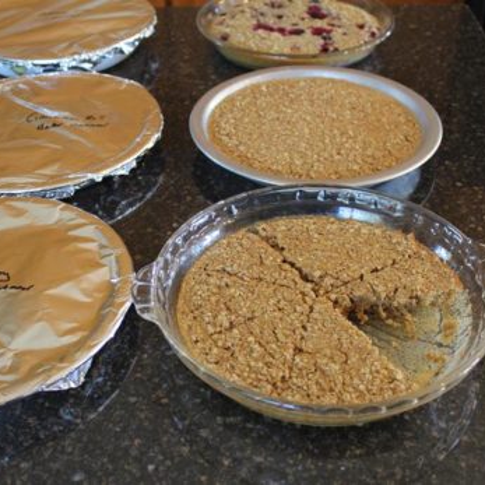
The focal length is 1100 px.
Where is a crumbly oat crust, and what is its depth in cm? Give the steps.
Location: (306, 306)
Edge pixels: (178, 323), (460, 287)
Size in the image = sqrt((460 - 178)^2 + (323 - 287)^2) = 284 px
Actual size: about 21.7 cm
Depth = focal length * actual size / size in the image = 1100 * 21.7 / 284 = 84.0 cm
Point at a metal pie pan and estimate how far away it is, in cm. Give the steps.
Location: (316, 71)
Edge pixels: (190, 119), (439, 125)
Size in the image = sqrt((439 - 190)^2 + (125 - 119)^2) = 249 px
Actual size: about 23.3 cm
Depth = focal length * actual size / size in the image = 1100 * 23.3 / 249 = 102.9 cm
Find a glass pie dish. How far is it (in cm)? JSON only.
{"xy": [340, 206], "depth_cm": 90.9}
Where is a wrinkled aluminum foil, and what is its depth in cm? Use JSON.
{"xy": [38, 134], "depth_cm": 100.9}
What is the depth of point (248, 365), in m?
0.79
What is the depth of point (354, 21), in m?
1.20
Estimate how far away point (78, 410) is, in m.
0.79
